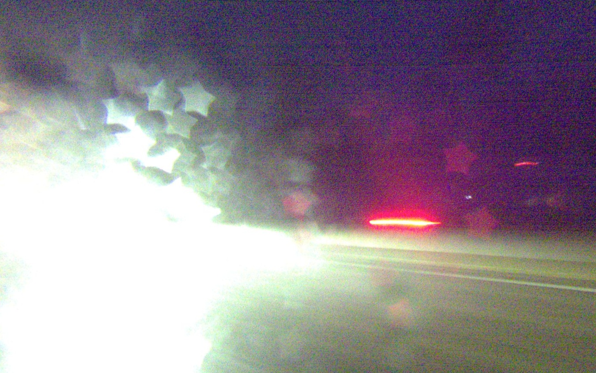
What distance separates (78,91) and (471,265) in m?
9.50

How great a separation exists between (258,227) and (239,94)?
529 inches

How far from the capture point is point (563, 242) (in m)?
8.48

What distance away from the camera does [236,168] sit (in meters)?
67.3

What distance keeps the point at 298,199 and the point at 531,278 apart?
54.0 metres

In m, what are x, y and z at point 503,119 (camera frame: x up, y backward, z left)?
(6.63, -42.95, -20.96)

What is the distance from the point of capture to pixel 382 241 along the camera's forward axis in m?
11.6

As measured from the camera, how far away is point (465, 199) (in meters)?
41.0

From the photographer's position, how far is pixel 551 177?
1372 inches

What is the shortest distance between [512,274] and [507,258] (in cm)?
40

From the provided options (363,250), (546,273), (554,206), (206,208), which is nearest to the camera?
(546,273)

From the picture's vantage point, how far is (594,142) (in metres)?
33.3

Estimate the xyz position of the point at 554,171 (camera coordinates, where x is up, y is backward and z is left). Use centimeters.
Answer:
(126, -3466, -2140)

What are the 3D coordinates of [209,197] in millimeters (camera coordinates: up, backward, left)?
(-1675, -70324, 13951)

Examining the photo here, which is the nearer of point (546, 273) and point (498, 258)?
point (546, 273)

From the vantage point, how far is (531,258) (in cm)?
885

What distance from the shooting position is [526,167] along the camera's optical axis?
120ft

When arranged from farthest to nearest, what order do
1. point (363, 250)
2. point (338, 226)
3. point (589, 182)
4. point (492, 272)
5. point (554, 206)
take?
point (554, 206) → point (589, 182) → point (338, 226) → point (363, 250) → point (492, 272)

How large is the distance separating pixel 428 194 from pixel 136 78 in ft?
170

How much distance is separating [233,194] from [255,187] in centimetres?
525

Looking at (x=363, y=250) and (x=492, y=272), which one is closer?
(x=492, y=272)

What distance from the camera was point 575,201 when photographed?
112 feet
